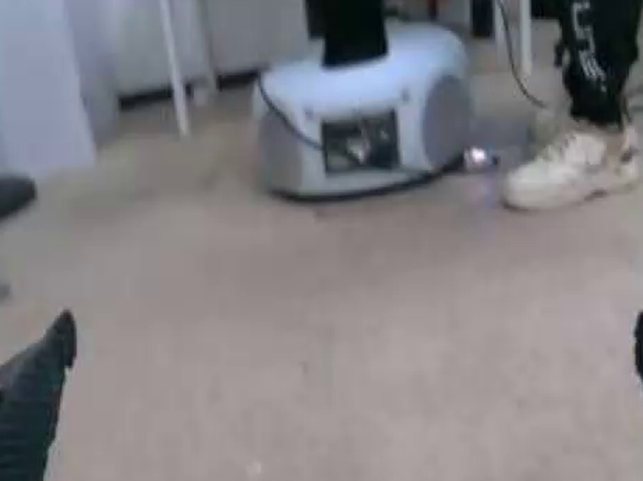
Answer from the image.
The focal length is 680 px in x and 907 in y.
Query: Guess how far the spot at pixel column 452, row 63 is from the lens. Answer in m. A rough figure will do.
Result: 1.7 meters
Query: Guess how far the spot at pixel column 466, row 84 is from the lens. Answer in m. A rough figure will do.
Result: 1.7 meters
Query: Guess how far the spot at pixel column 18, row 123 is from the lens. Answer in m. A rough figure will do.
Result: 2.3 meters
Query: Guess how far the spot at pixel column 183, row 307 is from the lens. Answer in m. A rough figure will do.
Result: 1.3 meters
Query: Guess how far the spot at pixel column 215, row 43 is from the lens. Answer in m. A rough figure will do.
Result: 2.9 meters
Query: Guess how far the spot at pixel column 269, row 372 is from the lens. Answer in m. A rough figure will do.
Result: 1.1 meters
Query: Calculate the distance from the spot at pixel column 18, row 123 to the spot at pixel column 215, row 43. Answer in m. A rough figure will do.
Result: 0.9 meters
